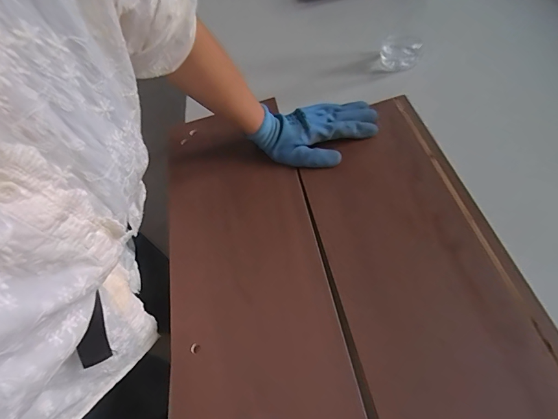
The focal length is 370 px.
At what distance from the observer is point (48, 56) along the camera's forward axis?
0.203 meters

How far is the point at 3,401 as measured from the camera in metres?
0.210

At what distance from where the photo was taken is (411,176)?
520 mm

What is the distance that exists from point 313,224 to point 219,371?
219 mm

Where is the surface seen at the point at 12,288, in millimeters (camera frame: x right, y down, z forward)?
(-155, 46, 204)

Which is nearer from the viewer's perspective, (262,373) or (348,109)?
(262,373)

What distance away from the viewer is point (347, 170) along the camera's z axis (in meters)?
0.541

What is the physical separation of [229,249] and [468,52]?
857mm

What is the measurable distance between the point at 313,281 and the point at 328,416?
0.149 meters

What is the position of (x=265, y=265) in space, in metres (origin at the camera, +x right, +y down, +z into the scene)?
(-0.019, 0.075, 0.486)

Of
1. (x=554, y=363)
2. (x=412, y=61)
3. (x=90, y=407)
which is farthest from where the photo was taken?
(x=412, y=61)

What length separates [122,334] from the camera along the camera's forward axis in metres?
0.429

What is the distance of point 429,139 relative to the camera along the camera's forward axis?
55.0cm

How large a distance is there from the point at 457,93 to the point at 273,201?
0.790 metres

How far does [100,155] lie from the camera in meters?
0.247

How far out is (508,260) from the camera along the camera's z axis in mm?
436

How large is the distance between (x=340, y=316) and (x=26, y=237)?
33.4cm

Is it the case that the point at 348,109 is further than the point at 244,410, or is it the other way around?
the point at 348,109

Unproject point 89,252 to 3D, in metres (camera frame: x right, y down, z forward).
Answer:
(-0.133, 0.030, 0.249)

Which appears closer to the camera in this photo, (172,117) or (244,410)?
(244,410)

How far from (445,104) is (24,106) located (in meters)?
1.098

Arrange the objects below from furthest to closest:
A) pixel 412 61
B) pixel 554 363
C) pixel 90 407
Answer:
pixel 412 61, pixel 90 407, pixel 554 363

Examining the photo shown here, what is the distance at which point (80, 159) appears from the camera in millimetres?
232
